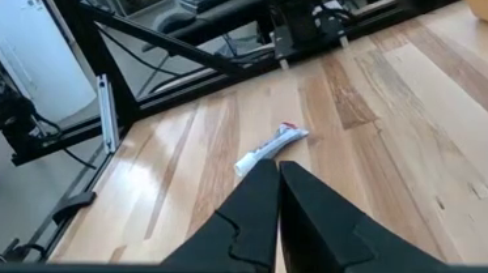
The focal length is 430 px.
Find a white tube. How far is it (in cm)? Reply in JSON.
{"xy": [291, 133], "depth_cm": 49.8}
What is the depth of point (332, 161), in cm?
43.4
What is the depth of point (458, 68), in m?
0.497
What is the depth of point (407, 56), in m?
0.584
